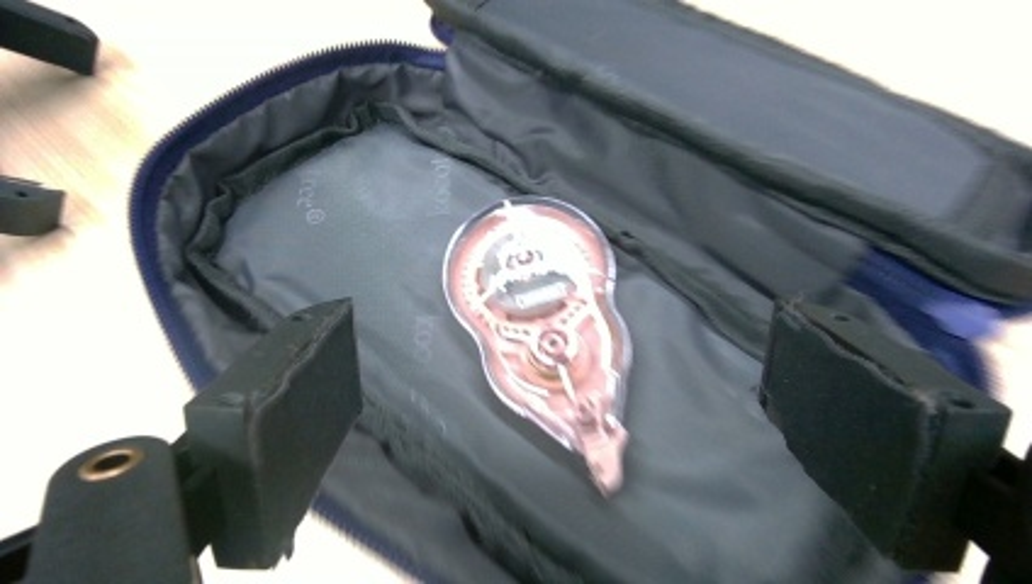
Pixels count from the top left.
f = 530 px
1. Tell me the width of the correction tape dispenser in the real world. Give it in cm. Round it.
5 cm
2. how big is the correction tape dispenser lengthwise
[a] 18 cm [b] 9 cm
b
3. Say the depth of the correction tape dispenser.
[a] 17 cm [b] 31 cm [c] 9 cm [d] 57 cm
a
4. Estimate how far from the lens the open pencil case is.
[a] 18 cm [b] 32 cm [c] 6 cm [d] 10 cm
a
